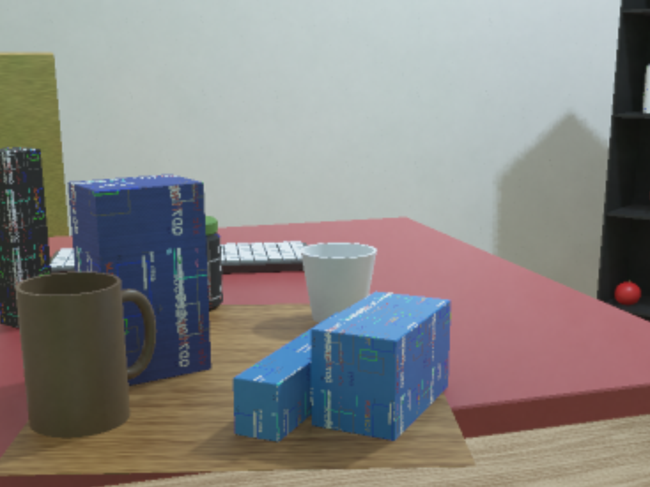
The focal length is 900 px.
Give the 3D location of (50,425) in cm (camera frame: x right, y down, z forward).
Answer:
(-20.5, 13.6, 66.3)

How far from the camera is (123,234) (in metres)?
0.75

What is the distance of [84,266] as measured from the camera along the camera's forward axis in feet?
2.55

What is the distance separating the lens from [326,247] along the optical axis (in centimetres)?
99.8

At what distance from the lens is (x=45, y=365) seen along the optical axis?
654mm

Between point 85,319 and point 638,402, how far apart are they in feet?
1.54

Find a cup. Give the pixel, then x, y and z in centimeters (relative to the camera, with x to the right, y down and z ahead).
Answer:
[337,277], at (1.3, 3.5, 93.1)

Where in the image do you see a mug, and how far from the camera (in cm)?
[78,351], 65.2 cm

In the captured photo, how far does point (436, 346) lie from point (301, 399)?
0.12 meters

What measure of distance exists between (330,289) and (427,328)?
0.819 ft

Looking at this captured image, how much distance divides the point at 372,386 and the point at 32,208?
463 millimetres

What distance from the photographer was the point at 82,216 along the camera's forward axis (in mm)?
763

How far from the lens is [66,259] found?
120.3cm

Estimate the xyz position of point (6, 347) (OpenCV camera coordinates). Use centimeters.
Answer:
(-31.4, 10.3, 88.0)

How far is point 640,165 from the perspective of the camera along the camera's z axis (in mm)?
2748

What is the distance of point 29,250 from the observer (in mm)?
938

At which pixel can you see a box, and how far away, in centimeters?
[149, 261], 76.3 centimeters
